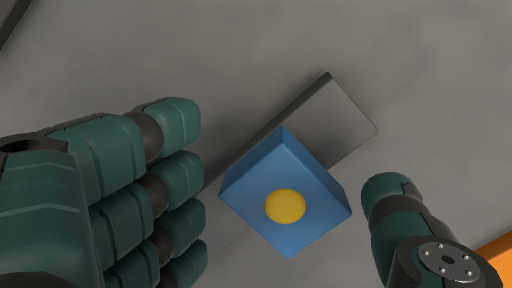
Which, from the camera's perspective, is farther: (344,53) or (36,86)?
(36,86)

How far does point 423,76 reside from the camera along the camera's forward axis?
218mm

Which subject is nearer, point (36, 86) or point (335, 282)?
point (36, 86)

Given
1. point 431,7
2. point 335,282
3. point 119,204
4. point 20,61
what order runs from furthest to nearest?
point 335,282 → point 20,61 → point 431,7 → point 119,204

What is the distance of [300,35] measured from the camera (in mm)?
214

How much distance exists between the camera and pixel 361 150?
0.796 feet

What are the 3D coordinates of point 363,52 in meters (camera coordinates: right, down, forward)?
(0.074, -0.063, 0.215)

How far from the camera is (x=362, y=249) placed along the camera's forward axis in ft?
0.914

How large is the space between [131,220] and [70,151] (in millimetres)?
38

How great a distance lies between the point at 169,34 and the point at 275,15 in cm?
7.5

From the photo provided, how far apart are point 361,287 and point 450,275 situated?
22.2 cm

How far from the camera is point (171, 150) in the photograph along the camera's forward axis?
13.8 cm

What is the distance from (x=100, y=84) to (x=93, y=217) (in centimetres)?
15.9

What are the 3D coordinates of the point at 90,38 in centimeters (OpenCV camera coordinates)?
(-11.9, -7.6, 22.5)

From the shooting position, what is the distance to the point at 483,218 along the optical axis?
0.258m

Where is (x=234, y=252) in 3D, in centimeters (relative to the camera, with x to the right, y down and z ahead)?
(-2.0, 10.0, 29.0)

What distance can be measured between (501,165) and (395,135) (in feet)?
0.280

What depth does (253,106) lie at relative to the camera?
23.5 centimetres

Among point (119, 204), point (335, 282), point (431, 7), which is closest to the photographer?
point (119, 204)

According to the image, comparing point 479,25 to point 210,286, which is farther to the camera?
point 210,286

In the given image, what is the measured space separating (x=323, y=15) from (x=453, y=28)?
0.085 metres

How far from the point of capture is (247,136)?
0.245m

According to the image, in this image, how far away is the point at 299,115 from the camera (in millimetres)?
210
